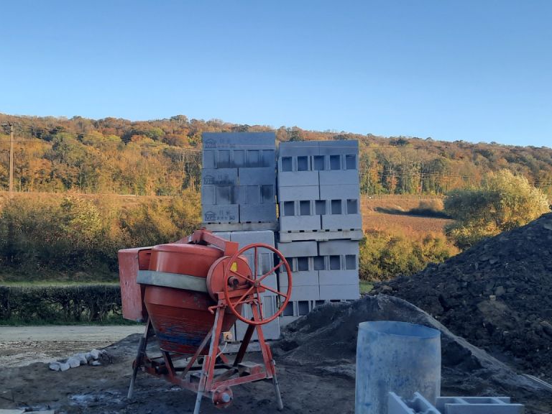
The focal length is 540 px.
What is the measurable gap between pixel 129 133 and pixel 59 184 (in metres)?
21.8

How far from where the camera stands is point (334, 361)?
9.89 m

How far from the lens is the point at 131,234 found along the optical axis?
92.9 ft

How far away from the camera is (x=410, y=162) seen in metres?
53.6

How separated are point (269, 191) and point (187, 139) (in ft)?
164

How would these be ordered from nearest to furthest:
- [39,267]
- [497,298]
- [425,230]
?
[497,298] → [39,267] → [425,230]

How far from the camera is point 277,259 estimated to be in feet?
36.3

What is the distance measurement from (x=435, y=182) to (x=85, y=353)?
1732 inches

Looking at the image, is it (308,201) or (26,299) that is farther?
(26,299)

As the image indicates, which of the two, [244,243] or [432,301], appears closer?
[244,243]

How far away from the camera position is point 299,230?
459 inches

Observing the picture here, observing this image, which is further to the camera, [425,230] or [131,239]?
[425,230]

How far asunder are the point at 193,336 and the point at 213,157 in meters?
5.86

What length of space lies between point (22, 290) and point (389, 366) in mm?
14608

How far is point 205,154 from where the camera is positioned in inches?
480

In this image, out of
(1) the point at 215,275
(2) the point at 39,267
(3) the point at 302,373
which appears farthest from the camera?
(2) the point at 39,267

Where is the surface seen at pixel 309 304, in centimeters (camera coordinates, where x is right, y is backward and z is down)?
(72, -1189, 212)

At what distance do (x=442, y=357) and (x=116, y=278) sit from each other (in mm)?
20541

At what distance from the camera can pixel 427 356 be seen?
5635 millimetres

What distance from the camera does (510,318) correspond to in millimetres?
10629

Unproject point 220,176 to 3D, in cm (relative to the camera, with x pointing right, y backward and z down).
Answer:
(-126, -1222, -69)

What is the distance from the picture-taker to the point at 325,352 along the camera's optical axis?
10.3m

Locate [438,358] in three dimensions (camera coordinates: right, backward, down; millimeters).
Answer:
(1687, -5755, 1579)
